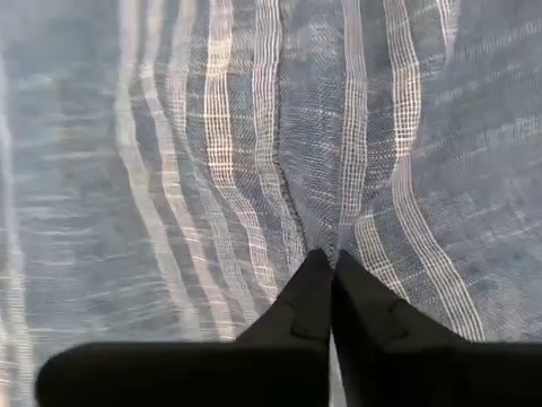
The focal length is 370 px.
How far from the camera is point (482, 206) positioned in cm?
14.5

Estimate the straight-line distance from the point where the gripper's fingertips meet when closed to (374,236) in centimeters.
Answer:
4.1

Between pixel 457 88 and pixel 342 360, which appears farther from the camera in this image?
pixel 457 88

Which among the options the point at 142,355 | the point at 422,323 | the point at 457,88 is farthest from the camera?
the point at 457,88

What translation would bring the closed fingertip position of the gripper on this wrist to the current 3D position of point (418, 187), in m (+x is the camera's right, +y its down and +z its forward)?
(0.041, -0.026, 0.033)

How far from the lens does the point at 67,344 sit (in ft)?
0.577

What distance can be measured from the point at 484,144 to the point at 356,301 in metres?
0.107

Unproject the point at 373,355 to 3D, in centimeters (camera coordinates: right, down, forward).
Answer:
(1.8, 2.6, 6.1)

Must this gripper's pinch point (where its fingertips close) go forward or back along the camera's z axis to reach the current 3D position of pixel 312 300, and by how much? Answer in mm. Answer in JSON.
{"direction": "back", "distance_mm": 36}

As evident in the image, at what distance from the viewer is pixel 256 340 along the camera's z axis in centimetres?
5.6

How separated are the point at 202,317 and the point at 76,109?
0.367 feet

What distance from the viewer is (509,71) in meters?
0.136

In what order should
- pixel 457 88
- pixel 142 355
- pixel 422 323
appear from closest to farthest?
pixel 142 355 < pixel 422 323 < pixel 457 88

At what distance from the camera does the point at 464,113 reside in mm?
139

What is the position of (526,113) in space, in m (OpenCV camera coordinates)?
(0.102, -0.036, 0.138)

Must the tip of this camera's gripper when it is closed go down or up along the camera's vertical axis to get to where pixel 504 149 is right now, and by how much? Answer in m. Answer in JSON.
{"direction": "up", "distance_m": 0.041}

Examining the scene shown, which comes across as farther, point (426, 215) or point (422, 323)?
point (426, 215)

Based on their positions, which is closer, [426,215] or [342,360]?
[342,360]

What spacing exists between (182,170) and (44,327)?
100 mm

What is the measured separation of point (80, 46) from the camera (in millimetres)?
166

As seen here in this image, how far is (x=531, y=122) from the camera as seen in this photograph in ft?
0.455

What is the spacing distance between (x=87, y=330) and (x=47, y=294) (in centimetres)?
2.5

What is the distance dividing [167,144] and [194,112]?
0.066 feet

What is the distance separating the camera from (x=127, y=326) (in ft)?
0.581

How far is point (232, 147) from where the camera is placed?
0.149 meters

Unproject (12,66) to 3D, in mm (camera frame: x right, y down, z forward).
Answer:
(-114, -61, 167)

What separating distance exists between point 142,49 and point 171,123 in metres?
0.035
